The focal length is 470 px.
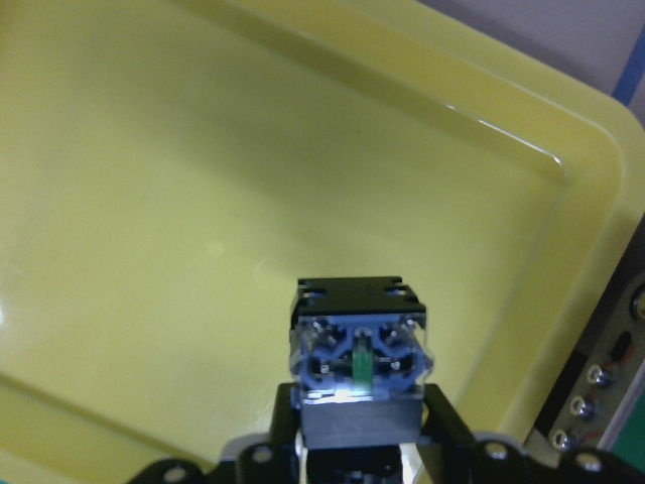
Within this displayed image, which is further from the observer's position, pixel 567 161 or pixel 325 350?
pixel 567 161

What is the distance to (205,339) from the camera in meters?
0.235

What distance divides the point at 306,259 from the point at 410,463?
120 mm

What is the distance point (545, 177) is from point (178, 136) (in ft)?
0.583

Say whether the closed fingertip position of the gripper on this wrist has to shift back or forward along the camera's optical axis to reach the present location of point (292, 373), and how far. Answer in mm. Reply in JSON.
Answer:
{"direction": "back", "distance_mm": 24}

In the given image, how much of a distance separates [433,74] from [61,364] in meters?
0.229

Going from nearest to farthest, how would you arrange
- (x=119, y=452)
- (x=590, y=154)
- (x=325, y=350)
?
(x=325, y=350)
(x=590, y=154)
(x=119, y=452)

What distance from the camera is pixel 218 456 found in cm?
24.3

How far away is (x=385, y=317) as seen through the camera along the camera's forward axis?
134 millimetres

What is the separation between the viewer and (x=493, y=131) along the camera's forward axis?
0.729ft

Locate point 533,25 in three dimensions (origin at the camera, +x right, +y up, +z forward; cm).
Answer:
(9.9, 10.3, 21.9)

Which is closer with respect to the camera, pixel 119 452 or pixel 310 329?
pixel 310 329

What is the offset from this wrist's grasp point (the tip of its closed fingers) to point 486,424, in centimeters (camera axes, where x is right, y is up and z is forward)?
(6.4, -2.7, 6.0)

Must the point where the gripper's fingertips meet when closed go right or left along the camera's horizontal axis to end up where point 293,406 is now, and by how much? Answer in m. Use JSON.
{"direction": "left", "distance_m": 0.021}

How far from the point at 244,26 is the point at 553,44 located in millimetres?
146

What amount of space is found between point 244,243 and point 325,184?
0.161 feet

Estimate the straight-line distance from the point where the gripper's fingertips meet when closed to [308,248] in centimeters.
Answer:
9.1

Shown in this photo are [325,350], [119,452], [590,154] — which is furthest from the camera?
[119,452]

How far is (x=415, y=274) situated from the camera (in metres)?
0.232

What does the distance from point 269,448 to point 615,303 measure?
167mm

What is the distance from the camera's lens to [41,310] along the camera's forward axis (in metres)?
0.232

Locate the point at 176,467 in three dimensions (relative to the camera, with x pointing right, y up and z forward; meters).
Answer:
(-0.033, -0.051, 0.106)

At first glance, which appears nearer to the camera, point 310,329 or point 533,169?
point 310,329

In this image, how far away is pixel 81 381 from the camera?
0.237m

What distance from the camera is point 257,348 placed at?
236 mm

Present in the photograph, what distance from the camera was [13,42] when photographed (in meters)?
0.216

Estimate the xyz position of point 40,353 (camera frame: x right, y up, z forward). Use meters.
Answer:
(-0.142, -0.055, 0.235)
